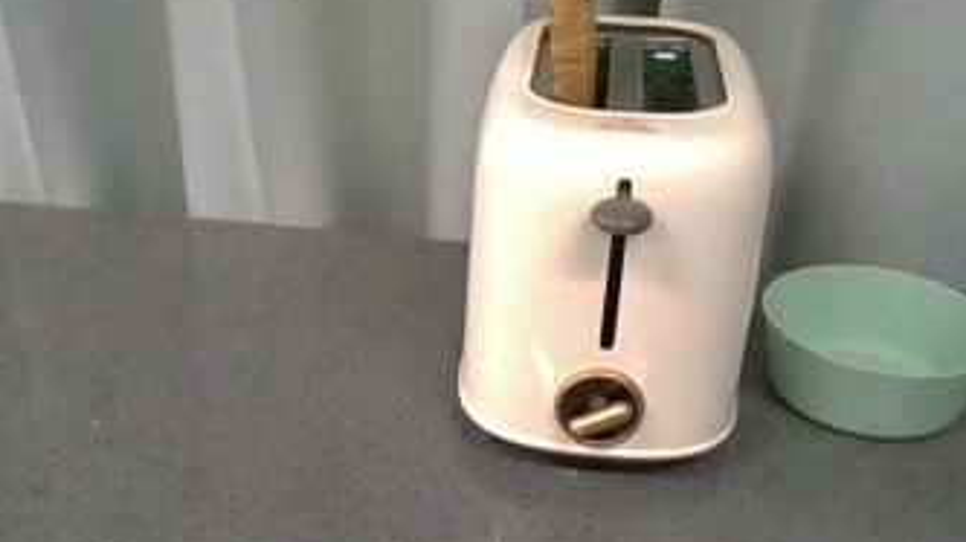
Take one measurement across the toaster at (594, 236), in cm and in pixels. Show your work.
True size ≈ 12.2 cm
Endpoints: (471, 226), (757, 250)
Size in the image = √((757 − 471)² + (250 − 226)²) = 287 px
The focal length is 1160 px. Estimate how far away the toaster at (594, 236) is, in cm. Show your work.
Distance from the camera = focal length × true size ÷ size in the image = 1160 × 12.2 ÷ 287 = 49.3 cm
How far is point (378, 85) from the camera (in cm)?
74.6
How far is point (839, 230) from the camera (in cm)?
71.3
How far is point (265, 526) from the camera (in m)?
0.513
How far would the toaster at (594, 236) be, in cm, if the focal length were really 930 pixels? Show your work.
Distance from the camera = focal length × true size ÷ size in the image = 930 × 12.2 ÷ 287 = 39.5 cm
